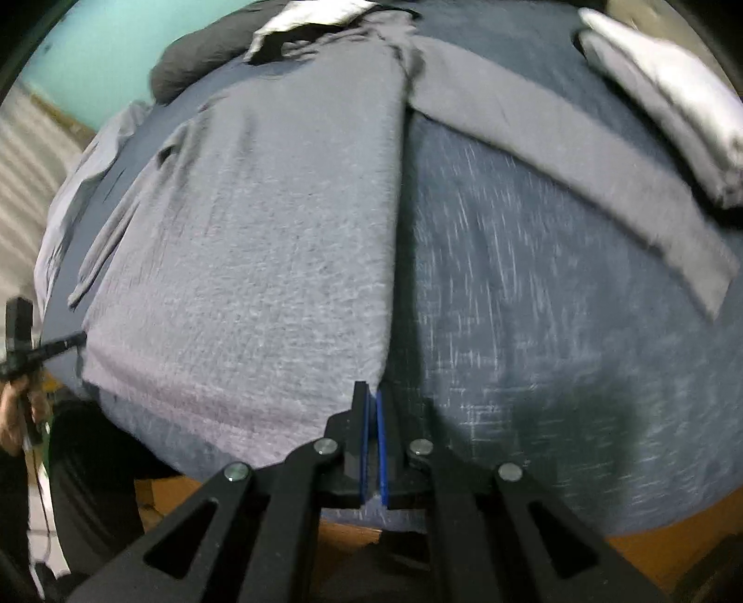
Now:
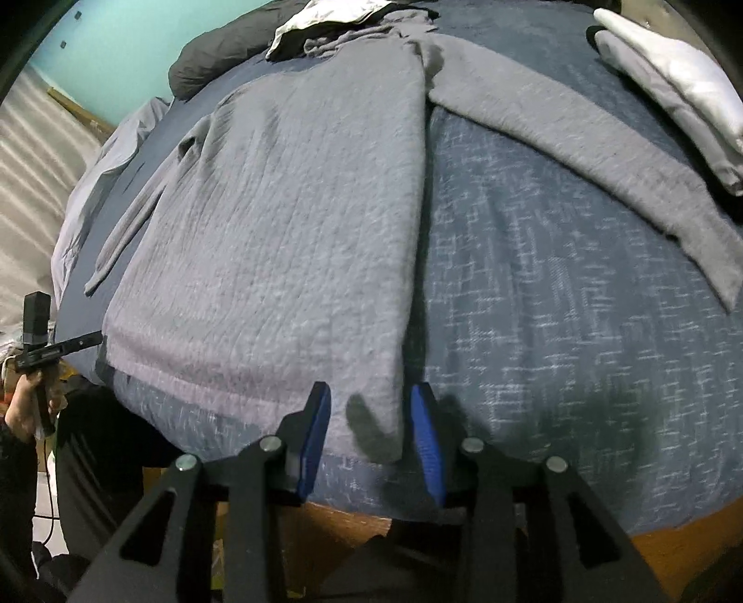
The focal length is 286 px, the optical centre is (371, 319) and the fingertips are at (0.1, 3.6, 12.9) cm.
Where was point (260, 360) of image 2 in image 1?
[241, 384]
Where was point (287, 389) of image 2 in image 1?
[262, 419]
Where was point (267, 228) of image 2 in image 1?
[244, 242]
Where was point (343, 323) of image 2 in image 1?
[323, 347]
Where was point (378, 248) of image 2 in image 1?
[356, 266]
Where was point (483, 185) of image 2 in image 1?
[462, 197]
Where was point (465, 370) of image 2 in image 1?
[445, 392]
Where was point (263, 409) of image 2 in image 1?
[236, 437]
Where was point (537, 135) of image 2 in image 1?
[519, 144]
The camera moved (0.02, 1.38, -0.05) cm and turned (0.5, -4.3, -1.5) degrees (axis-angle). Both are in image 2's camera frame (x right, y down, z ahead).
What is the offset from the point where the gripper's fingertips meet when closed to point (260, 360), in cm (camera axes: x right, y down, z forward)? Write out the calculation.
In image 1: (241, 384)
Lens distortion: too large to triangulate
Depth ≈ 17.4 cm
Right of the camera ≈ -7.1 cm
Down from the camera ≈ 2.7 cm
From the fingertips = (right, down, depth) - fingertips = (-7.1, 2.7, 17.4) - (0.1, 3.6, 12.9) = (-7.2, -0.9, 4.5) cm
Between the fingers? no
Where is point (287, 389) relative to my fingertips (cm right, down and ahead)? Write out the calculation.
In image 1: (262, 419)
Lens distortion: too large to triangulate
Depth ≈ 16.7 cm
Right of the camera ≈ -5.2 cm
Down from the camera ≈ 4.3 cm
From the fingertips = (right, down, depth) - fingertips = (-5.2, 4.3, 16.7) - (0.1, 3.6, 12.9) = (-5.3, 0.7, 3.8) cm
Between the fingers? no
